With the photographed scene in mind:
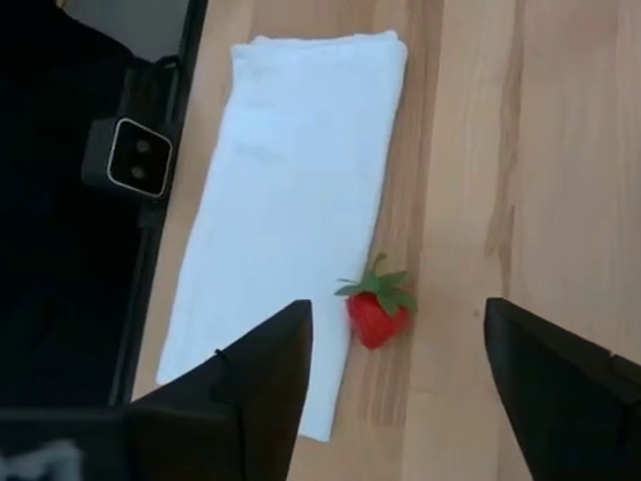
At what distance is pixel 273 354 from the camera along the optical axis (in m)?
0.07

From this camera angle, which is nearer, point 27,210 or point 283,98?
point 283,98

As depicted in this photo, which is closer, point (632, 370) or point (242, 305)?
point (632, 370)

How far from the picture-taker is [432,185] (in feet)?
0.80

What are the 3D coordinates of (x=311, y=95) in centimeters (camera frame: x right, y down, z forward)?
(-0.5, -9.1, 27.2)

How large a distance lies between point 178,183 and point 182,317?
9.8 centimetres

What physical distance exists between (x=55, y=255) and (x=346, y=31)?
42.5cm

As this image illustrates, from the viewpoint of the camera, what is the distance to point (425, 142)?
249 mm

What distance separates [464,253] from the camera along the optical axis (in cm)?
22.9

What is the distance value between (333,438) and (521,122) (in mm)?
204

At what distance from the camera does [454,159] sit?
240 mm

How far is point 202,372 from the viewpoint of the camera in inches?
2.69

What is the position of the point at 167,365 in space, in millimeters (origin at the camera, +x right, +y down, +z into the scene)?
(-96, 79, 281)

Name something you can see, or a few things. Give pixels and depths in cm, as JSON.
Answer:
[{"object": "strawberry", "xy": [375, 317], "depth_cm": 21.6}, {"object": "white cloth", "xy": [277, 201], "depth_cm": 27.2}]

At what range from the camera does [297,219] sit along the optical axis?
10.43 inches

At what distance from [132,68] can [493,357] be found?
30.8 cm

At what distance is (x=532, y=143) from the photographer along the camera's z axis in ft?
0.74

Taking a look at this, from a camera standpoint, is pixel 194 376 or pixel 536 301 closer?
pixel 194 376
